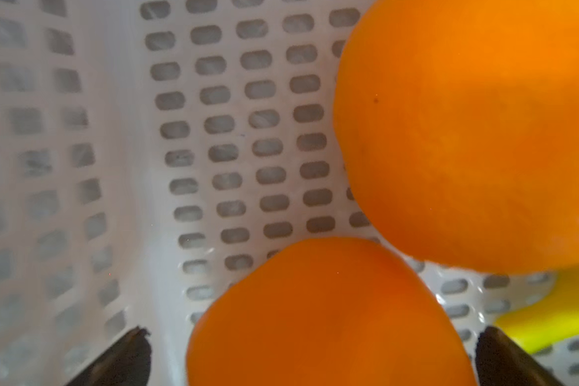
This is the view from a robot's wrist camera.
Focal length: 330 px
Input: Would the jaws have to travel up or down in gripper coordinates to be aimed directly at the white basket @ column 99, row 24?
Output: up
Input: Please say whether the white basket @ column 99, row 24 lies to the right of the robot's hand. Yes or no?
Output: No
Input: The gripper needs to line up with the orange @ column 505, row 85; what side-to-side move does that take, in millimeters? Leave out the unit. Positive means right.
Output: +37
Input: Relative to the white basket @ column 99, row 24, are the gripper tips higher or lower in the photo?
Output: Lower
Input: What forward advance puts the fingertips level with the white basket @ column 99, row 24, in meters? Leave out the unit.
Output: 0.05
